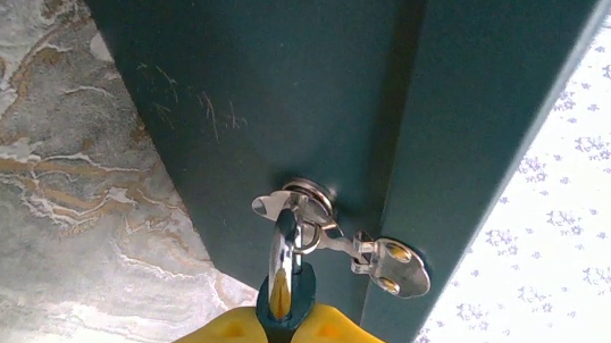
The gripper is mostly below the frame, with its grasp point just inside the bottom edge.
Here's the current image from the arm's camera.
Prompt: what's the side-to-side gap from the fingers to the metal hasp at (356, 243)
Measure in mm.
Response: Around 15 mm right.

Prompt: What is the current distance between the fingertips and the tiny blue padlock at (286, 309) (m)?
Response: Roughly 0.014 m.

